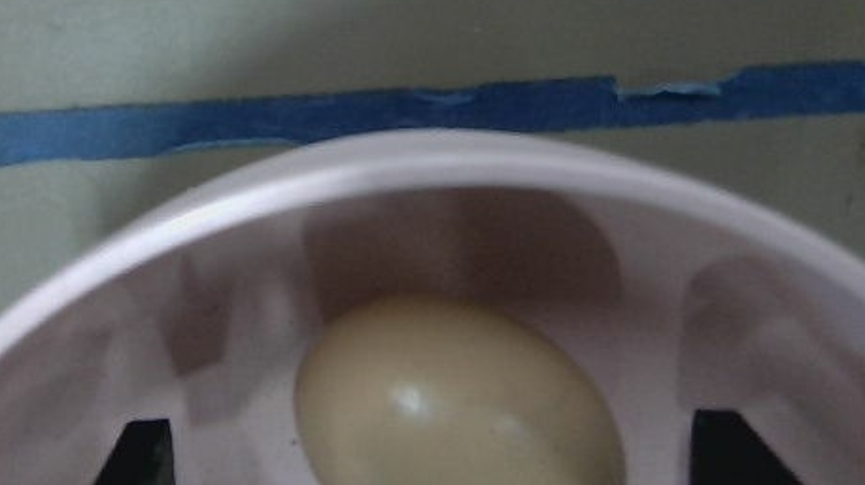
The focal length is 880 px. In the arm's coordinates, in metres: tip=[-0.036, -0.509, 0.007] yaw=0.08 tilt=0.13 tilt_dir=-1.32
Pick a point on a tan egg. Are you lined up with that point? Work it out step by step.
Tan egg: pixel (465, 436)
Going straight down, the gripper lands at: (426, 441)
Offset right in the image ≈ 0.003 m
Offset up in the image ≈ 0.016 m
Image right, in the arm's axes = (cos(yaw), sin(yaw)) = (cos(0.08), sin(0.08)) = (0.997, 0.080)
Image up, in the arm's axes = (-sin(yaw), cos(yaw)) = (-0.080, 0.997)
Move = offset right · image right + offset up · image up = 0.003 · (0.997, 0.080) + 0.016 · (-0.080, 0.997) = (0.002, 0.016) m
Target = tip + move = (-0.036, -0.509) + (0.002, 0.016) = (-0.034, -0.493) m
Length of the move = √(0.002² + 0.016²) = 0.016 m
Lined up (within 0.02 m)? 0.016 < 0.02, so yes
